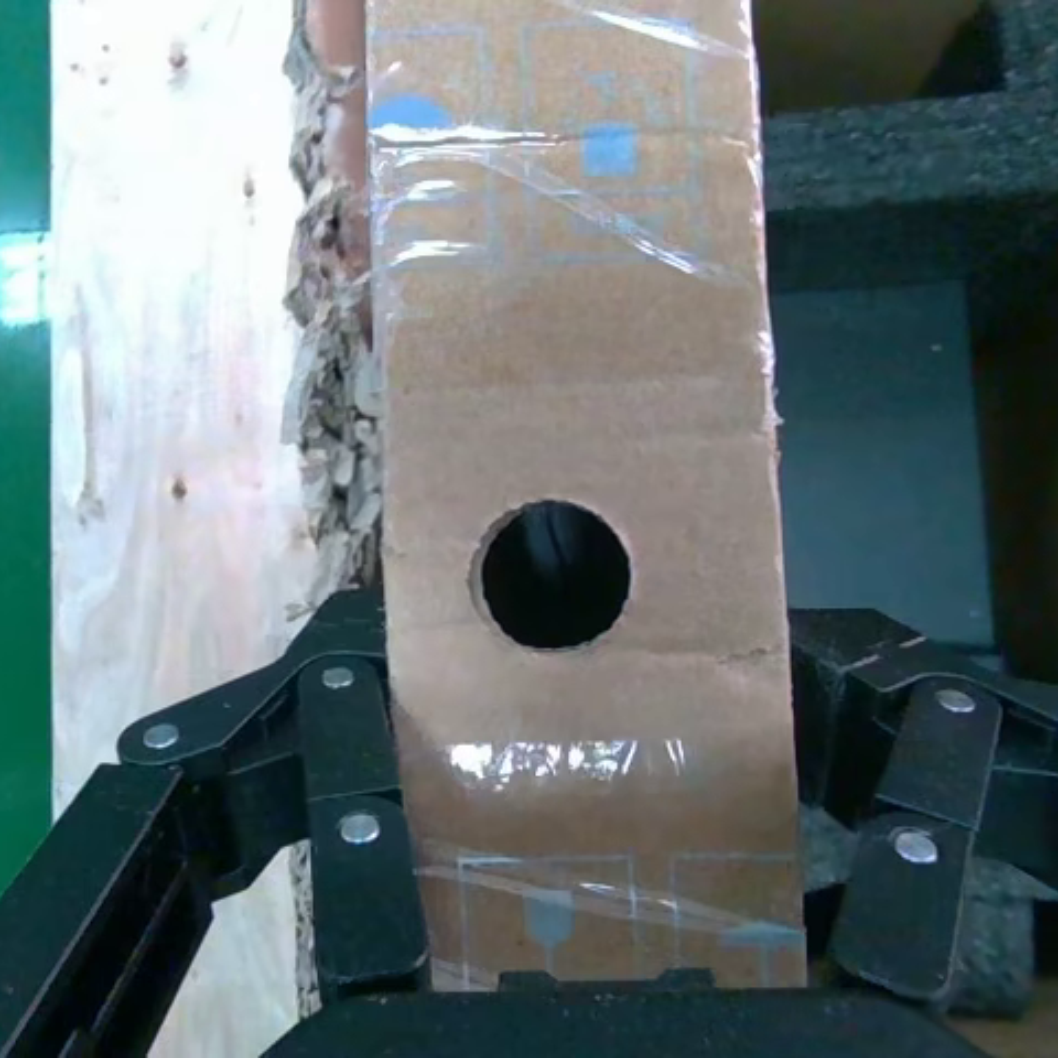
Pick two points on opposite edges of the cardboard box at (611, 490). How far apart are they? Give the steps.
True span ≈ 4.8 cm
Edge pixels: (389, 503), (772, 481)
Span in the image = √((772 − 389)² + (503 − 481)²) = 384 px
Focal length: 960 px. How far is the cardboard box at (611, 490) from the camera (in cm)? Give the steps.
Depth = focal length × true span / span in the image = 960 × 4.8 / 384 = 12.0 cm
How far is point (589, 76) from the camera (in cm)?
12.1
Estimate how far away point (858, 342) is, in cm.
43.9
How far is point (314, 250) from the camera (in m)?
0.223
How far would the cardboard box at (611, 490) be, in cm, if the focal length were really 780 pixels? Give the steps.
Depth = focal length × true span / span in the image = 780 × 4.8 / 384 = 9.8 cm
